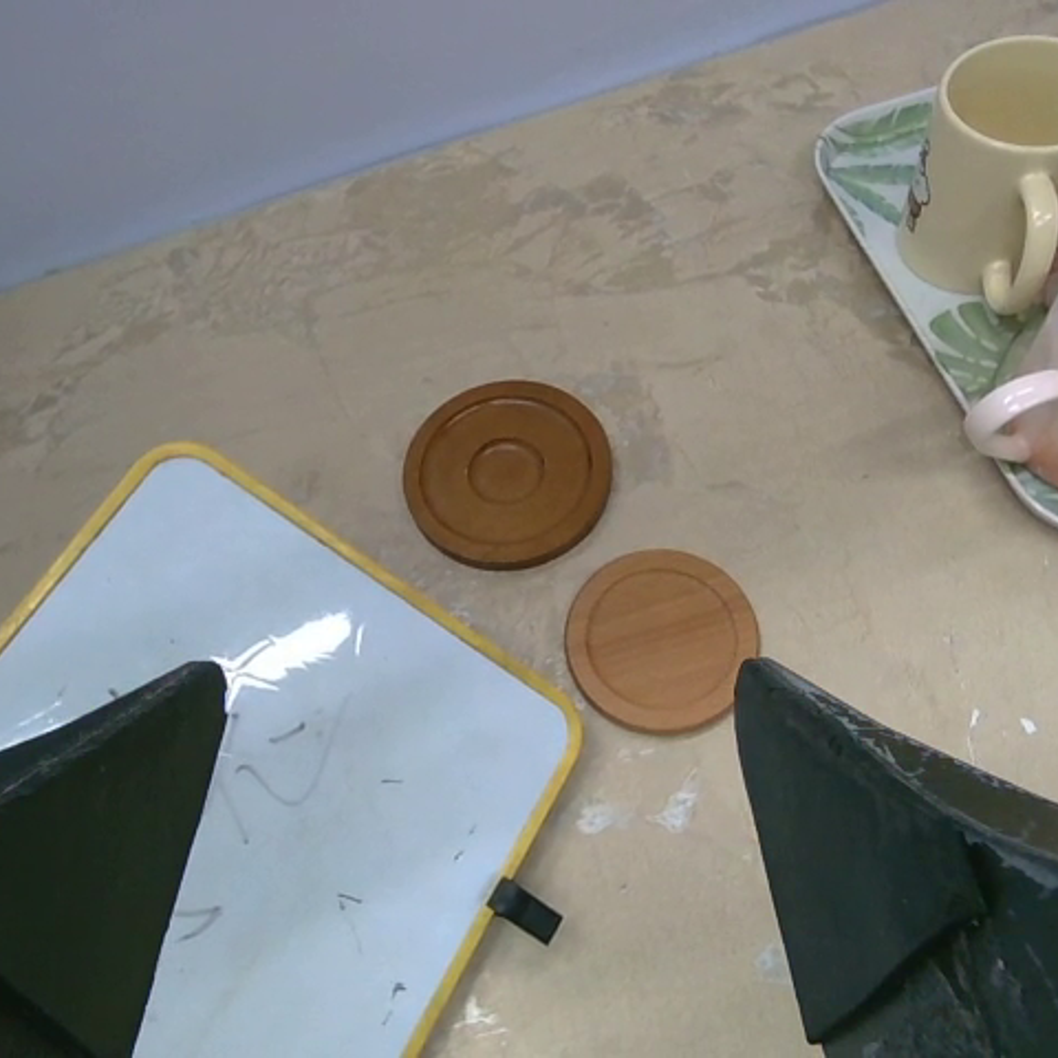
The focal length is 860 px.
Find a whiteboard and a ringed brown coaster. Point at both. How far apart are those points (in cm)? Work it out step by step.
Whiteboard: pixel (393, 770), depth ≈ 33.5 cm
Ringed brown coaster: pixel (510, 457), depth ≈ 45.6 cm
Offset in the image plane ≈ 14.0 cm
Depth offset = 45.6 - 33.5 = 12.1 cm
Total distance = √(offset in the image plane² + depth offset²) = √(14.0² + 12.1²) = 18.5 cm
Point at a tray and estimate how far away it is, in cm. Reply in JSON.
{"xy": [869, 148], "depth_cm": 52.0}
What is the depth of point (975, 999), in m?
0.071
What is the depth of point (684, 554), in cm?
42.1
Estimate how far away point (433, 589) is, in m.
0.435
